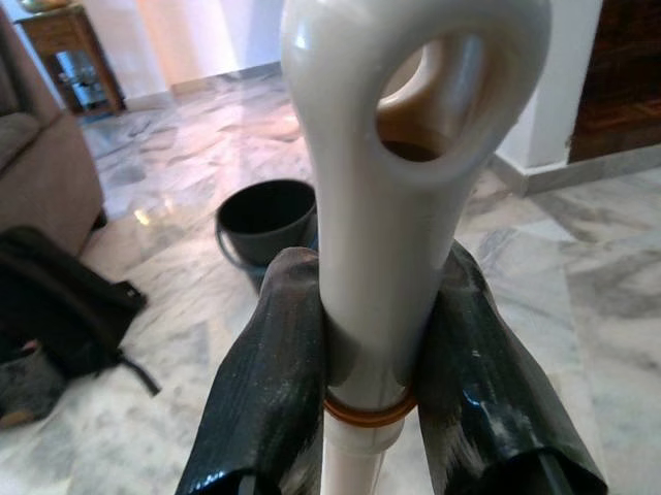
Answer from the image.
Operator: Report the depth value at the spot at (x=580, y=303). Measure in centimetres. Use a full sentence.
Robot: The range from the camera to the spot at (x=580, y=303) is 104.7 cm.
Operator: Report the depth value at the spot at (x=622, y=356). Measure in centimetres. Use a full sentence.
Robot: The range from the camera to the spot at (x=622, y=356) is 92.6 cm.
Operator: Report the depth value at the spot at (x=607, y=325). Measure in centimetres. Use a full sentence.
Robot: The range from the camera to the spot at (x=607, y=325) is 98.7 cm.
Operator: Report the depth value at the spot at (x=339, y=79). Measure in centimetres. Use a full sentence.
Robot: The range from the camera to the spot at (x=339, y=79) is 6.1 cm.
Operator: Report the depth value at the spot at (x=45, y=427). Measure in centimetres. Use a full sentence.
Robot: The range from the camera to the spot at (x=45, y=427) is 103.7 cm.
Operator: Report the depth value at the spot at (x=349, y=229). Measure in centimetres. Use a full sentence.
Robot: The range from the camera to the spot at (x=349, y=229) is 6.1 cm.
